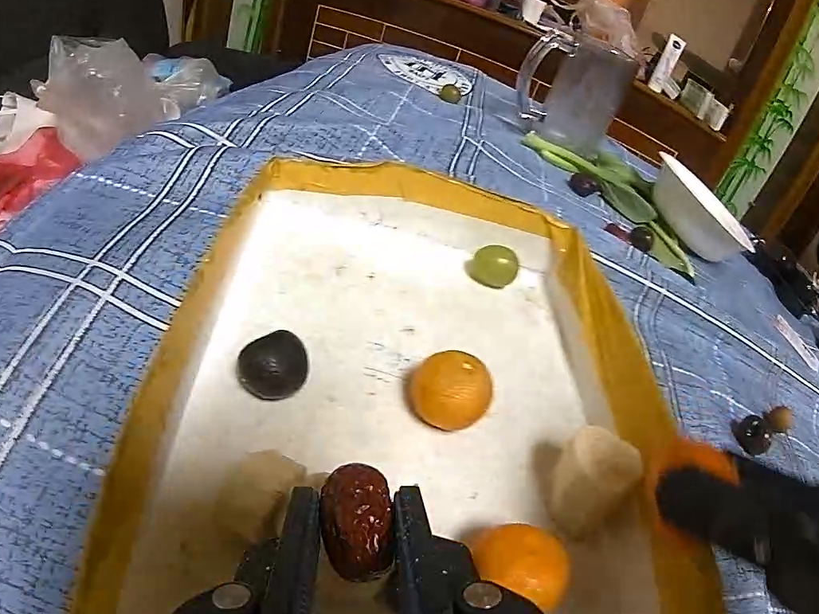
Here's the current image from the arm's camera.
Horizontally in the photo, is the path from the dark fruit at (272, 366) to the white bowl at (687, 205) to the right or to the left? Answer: Right.
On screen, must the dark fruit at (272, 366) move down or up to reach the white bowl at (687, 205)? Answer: Up.
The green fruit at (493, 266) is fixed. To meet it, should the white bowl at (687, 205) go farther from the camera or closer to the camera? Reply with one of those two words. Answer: Closer.
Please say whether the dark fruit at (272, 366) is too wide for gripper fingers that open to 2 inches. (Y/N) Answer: N.
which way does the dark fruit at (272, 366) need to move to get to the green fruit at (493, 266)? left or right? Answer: Right.
